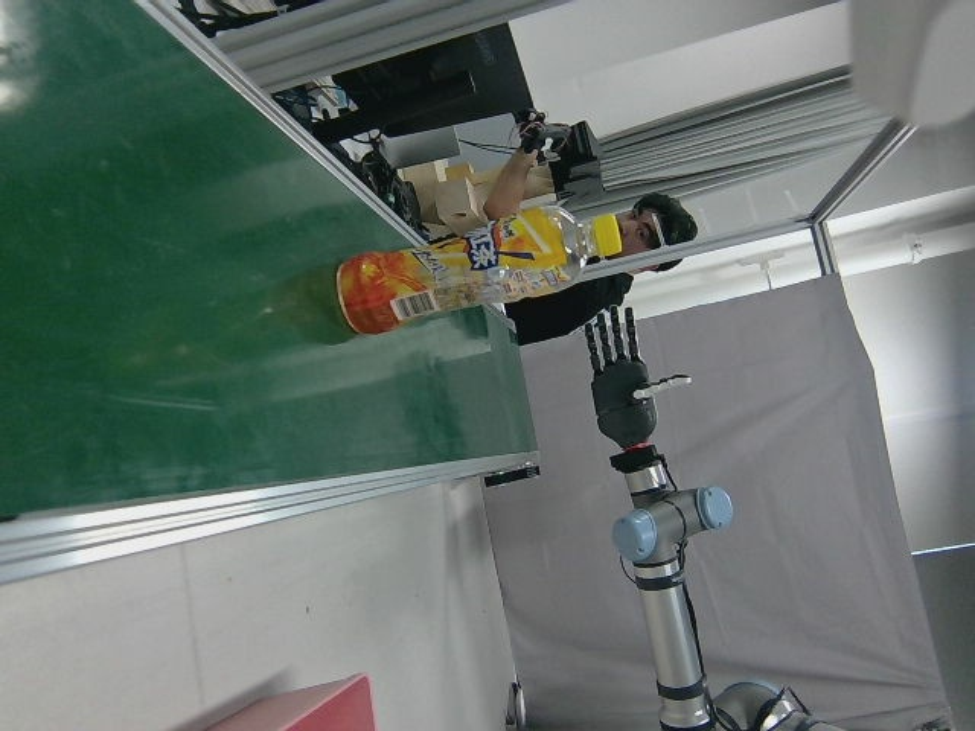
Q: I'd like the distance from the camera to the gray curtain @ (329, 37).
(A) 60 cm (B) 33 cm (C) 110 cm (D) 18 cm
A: (A) 60 cm
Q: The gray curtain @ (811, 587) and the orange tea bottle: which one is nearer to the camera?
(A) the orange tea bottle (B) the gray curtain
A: (A) the orange tea bottle
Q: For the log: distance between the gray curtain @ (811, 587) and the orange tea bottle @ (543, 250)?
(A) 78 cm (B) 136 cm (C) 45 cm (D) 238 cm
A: (B) 136 cm
